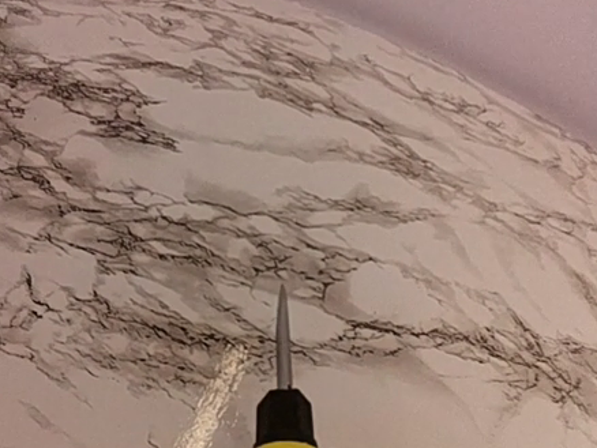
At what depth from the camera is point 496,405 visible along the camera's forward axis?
0.826 ft

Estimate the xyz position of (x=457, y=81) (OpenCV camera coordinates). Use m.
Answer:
(0.187, -0.168, 0.516)

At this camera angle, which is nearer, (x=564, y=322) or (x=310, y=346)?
(x=310, y=346)

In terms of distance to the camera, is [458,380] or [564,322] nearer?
[458,380]

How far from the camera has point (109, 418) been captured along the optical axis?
0.624 ft

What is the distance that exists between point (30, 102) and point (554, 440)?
43.2 centimetres

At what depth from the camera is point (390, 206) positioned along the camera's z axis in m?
0.335

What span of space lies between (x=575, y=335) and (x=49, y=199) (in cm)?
37.8

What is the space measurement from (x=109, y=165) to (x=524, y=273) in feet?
1.014

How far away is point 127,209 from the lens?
0.269 meters

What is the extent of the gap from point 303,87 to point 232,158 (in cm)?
12.4

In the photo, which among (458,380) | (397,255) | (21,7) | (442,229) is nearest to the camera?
(458,380)

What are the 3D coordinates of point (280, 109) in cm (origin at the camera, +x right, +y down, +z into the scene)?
(-1.4, -9.3, 37.5)

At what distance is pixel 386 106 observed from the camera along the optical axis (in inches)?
16.73

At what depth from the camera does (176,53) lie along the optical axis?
0.392 metres

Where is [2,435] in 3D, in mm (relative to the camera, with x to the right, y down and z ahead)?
(-133, 95, 168)

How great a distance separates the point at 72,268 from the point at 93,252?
0.051ft

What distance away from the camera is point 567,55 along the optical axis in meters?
0.496

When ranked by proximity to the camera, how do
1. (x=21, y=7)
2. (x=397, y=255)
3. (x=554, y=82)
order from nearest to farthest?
(x=397, y=255), (x=21, y=7), (x=554, y=82)

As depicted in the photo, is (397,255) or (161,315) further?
(397,255)

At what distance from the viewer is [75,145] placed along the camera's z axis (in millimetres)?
291

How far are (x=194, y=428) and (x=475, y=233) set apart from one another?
0.250 meters

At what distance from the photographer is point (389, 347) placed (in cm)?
25.8
